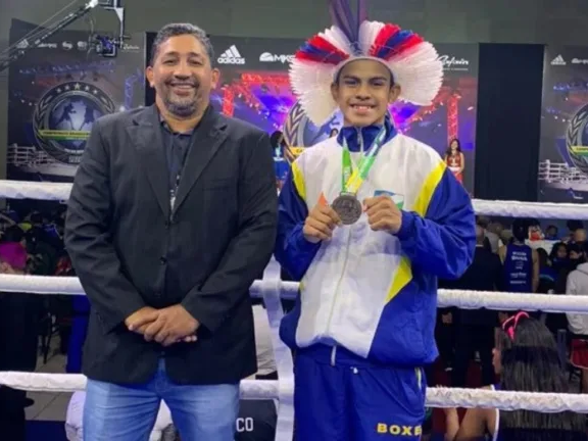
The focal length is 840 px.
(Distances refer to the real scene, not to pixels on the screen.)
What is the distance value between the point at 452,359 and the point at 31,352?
7.54ft

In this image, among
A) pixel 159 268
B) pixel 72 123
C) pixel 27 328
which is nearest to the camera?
pixel 159 268

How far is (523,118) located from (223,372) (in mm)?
9327

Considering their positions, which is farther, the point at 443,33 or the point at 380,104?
the point at 443,33

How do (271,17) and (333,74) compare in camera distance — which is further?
(271,17)

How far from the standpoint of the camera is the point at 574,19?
453 inches

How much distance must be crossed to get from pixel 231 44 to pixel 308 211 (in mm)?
8642

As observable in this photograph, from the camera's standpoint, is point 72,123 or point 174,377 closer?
point 174,377

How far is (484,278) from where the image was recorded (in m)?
5.18

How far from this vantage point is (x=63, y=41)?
10378mm

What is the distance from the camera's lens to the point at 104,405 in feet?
6.03

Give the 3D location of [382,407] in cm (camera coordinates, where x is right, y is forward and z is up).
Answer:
(19, 186, -41)

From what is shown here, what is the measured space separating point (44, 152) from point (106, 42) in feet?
5.78

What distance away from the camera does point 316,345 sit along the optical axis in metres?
1.93

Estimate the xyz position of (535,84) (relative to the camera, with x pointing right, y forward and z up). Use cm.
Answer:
(296, 1041, 167)

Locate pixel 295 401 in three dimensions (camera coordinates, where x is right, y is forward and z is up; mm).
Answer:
(3, 1968, -423)

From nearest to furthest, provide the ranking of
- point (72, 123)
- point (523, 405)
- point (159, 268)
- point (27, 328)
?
point (159, 268) → point (523, 405) → point (27, 328) → point (72, 123)

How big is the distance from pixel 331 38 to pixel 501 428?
4.71 ft

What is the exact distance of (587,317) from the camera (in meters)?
5.50

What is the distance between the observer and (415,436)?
74.9 inches

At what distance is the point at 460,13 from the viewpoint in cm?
1166

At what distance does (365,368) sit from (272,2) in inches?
409

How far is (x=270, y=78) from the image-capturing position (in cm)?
1039
